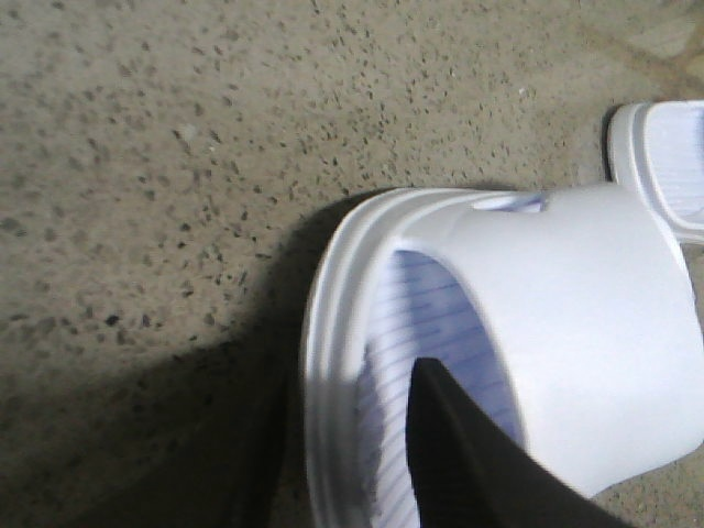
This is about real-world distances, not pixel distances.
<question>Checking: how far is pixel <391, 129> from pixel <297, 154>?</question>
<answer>4.2 centimetres</answer>
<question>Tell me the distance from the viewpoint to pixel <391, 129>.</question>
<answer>18.0 centimetres</answer>
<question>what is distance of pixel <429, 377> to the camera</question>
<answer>10.5 centimetres</answer>
